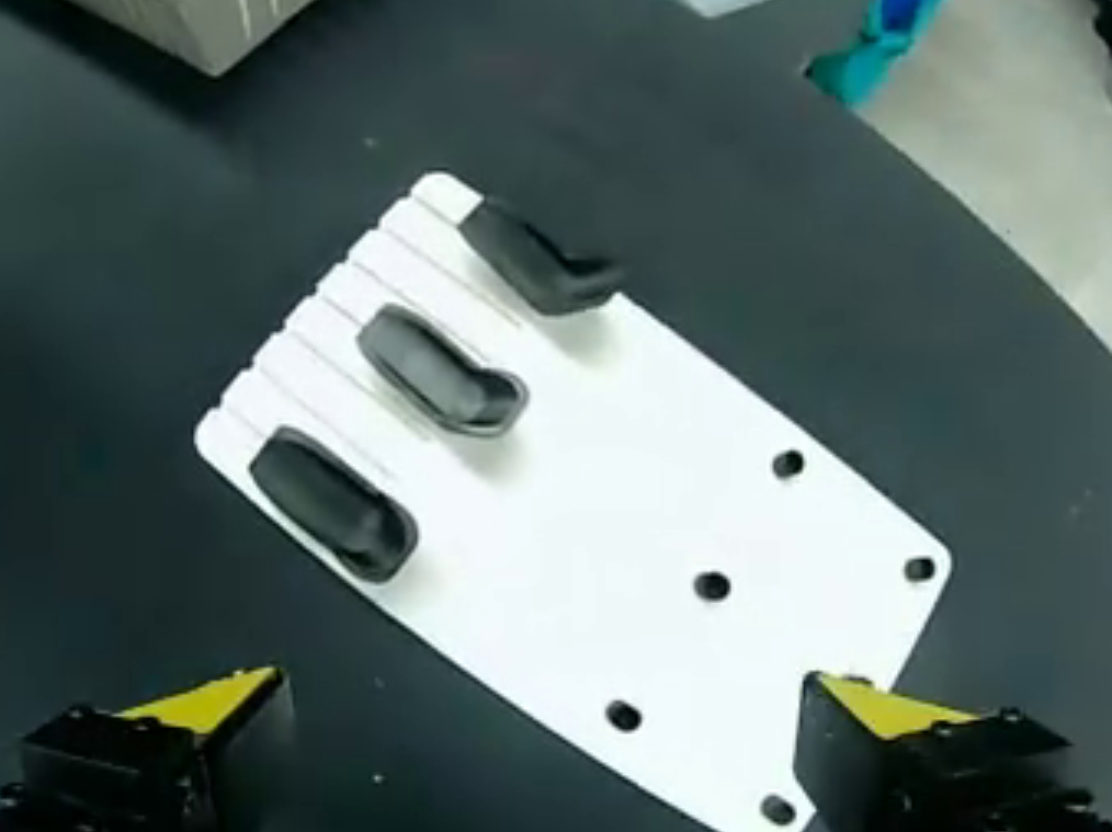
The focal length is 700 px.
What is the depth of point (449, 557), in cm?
25.6
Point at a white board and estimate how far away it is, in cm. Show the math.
Position in the image: (574, 537)
Edge pixels: (467, 672), (702, 359)
Span in the image = √((702 − 467)² + (672 − 359)²) = 391 px
Actual span ≈ 15.8 cm
Distance = focal length × actual span ÷ span in the image = 700 × 15.8 ÷ 391 = 28.3 cm
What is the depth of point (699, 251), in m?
0.309
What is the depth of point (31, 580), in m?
0.238
